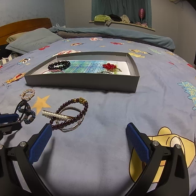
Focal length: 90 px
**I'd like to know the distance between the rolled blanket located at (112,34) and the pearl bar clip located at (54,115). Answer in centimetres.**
118.5 cm

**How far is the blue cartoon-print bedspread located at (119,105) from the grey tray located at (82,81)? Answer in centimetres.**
8.5 cm

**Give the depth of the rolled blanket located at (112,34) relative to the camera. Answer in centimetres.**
95.8 cm

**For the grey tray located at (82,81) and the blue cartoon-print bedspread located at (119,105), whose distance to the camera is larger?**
the grey tray

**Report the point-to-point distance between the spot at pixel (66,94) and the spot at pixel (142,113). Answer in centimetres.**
14.4 cm

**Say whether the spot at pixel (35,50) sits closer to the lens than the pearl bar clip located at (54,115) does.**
no

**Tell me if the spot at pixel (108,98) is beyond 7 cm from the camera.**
yes

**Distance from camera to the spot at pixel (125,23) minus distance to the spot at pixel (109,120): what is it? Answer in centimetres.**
146.3 cm

